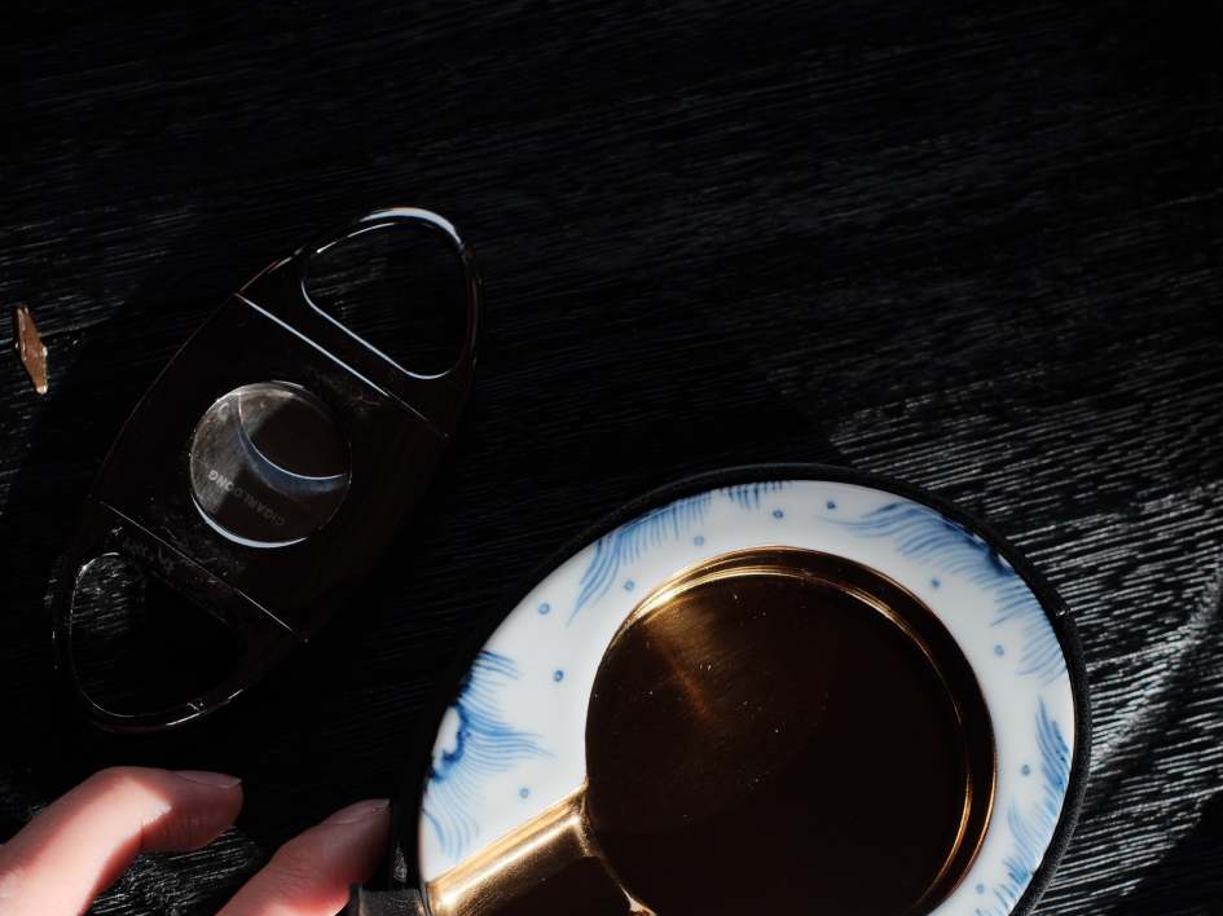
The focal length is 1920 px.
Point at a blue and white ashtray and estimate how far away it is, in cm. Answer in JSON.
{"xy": [735, 785], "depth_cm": 27.5}
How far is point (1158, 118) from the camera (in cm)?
30.7
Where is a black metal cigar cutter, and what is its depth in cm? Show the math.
Position in the image: (260, 476)
Opposite edges: (88, 716), (449, 225)
Size in pixels = sqrt((449 - 88)**2 + (716 - 225)**2) = 609 px
Real size ~ 9.2 cm
Depth = focal length * real size / size in pixels = 1920 * 9.2 / 609 = 29.0 cm
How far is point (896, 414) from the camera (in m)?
0.301
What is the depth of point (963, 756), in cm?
27.3
